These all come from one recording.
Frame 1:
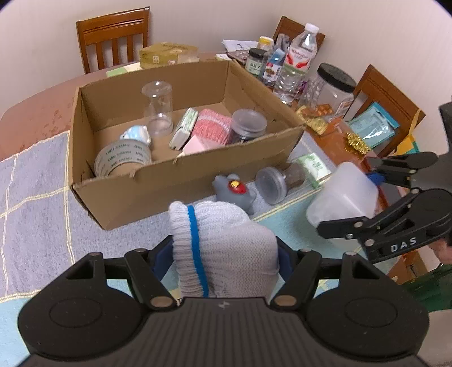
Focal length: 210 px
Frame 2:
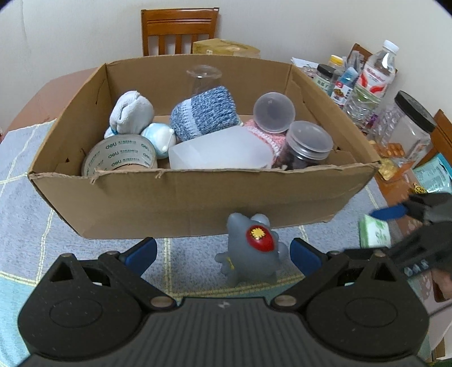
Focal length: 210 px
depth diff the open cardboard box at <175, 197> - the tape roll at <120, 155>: -10cm
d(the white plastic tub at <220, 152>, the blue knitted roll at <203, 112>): 7cm
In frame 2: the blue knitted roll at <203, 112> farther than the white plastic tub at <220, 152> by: 4cm
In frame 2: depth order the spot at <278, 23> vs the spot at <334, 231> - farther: the spot at <278, 23>
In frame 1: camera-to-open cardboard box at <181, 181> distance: 22cm
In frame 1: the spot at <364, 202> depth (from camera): 17cm
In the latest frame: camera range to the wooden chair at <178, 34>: 82cm
